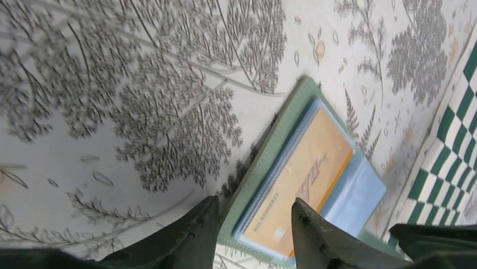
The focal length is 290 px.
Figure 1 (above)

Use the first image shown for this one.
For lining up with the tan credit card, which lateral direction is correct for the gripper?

right

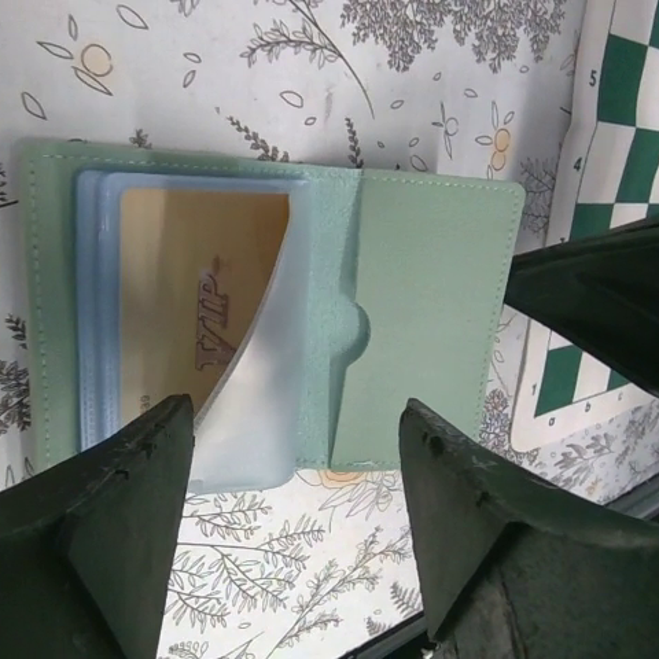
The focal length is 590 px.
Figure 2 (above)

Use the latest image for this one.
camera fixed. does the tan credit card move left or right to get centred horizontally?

right

